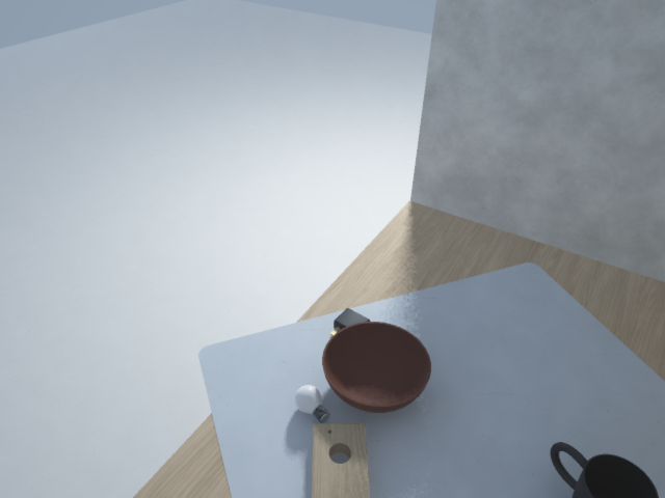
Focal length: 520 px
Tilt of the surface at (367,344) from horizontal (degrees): 49
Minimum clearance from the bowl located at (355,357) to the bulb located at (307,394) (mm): 16
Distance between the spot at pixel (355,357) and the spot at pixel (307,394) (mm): 111
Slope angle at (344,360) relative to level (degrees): 42
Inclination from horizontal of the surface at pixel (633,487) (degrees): 86
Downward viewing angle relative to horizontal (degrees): 38
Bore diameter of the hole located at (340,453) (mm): 27
